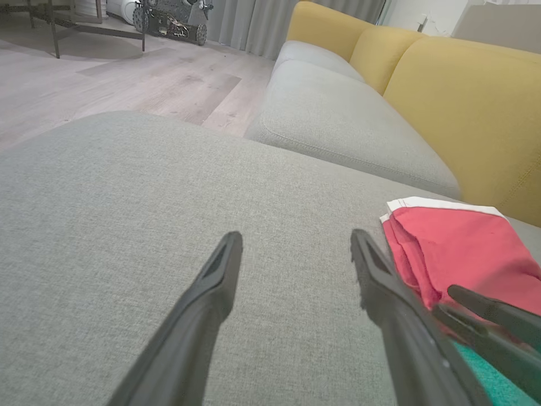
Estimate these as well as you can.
The yellow backrest at <497, 113> has a depth from the camera of 65.9 centimeters.
The estimated depth of the point at <251, 382> from the camera is 16.5 centimeters.
The point at <3, 312> is at a depth of 17.0 centimeters.
Comparing the point at <523, 26> and the point at <127, 294>, the more distant object is the point at <523, 26>.
The point at <230, 44> has a depth from the camera of 342.2 centimeters.
Between the point at <109, 88> and the point at <21, 200>, the object deeper in the scene is the point at <109, 88>.
The real-world distance between the yellow backrest at <497, 113> and the point at <230, 44> is approximately 340.3 centimeters.
The point at <127, 294> and the point at <3, 312> are 6.9 centimeters apart.
